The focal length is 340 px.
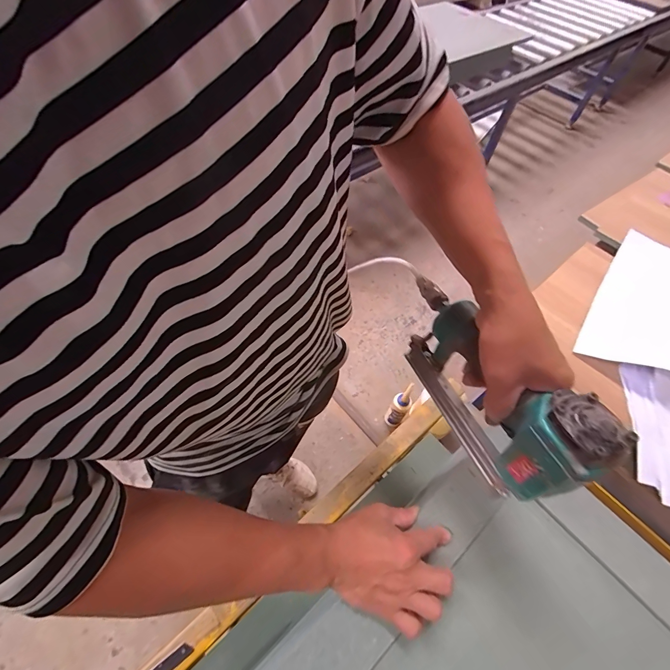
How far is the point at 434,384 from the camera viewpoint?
43.5 cm

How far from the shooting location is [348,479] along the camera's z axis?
23.46 inches

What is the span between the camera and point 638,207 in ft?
3.07

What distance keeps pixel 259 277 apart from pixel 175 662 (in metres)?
0.56

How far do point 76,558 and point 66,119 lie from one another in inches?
9.52

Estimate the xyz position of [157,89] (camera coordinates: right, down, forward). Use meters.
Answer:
(-0.065, -0.090, 0.124)

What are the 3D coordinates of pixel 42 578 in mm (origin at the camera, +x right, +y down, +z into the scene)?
(-171, 142, 198)

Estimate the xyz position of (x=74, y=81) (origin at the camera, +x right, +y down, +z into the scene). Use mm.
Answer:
(-87, -84, 112)

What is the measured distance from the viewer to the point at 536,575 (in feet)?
1.27

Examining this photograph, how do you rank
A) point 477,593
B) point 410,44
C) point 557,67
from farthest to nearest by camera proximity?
point 557,67, point 477,593, point 410,44

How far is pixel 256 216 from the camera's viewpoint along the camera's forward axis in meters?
0.18

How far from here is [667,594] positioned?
37.9 cm

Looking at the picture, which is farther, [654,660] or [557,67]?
[557,67]

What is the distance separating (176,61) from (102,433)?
0.20m

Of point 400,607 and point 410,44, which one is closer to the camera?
point 410,44

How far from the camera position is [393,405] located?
1.13 metres

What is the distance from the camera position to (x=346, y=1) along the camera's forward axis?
0.544 ft

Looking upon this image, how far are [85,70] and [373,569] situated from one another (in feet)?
1.32

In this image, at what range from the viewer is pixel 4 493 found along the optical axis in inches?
7.01

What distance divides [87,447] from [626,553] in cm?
56.1

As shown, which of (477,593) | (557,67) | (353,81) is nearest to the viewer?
(353,81)

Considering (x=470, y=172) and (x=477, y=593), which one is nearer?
(x=470, y=172)

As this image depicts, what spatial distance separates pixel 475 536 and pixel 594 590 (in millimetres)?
141
